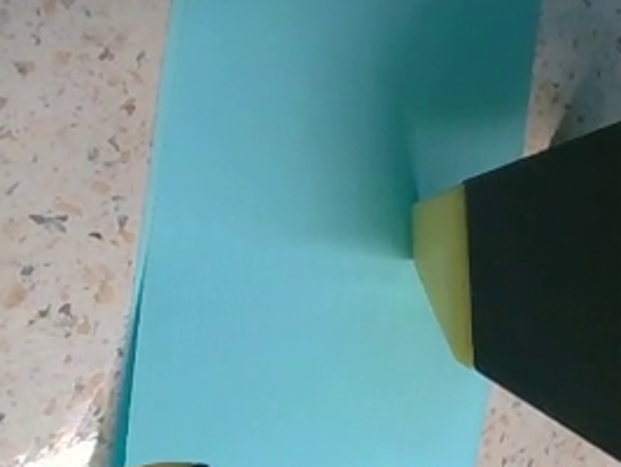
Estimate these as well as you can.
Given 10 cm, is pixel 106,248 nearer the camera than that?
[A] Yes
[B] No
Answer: [B]
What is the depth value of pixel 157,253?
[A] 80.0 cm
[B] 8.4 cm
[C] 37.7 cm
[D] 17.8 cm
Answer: [D]
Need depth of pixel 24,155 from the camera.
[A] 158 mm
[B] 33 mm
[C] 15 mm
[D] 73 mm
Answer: [A]
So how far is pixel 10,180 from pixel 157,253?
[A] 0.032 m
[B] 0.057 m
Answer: [A]
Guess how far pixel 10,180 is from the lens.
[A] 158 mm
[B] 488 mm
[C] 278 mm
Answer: [A]
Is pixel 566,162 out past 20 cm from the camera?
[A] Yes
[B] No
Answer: [B]
